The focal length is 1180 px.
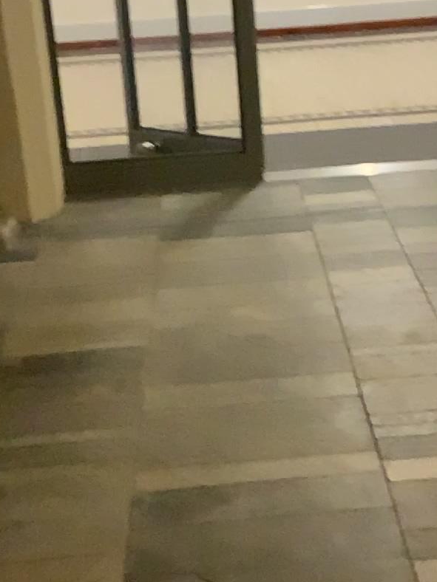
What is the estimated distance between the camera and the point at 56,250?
447 centimetres

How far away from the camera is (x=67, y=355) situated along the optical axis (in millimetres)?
3580

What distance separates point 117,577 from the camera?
2.52 metres

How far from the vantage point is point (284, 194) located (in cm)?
483

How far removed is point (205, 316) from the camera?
3777mm

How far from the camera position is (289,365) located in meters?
3.40

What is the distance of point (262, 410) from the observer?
3.17m

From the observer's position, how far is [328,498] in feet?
8.99
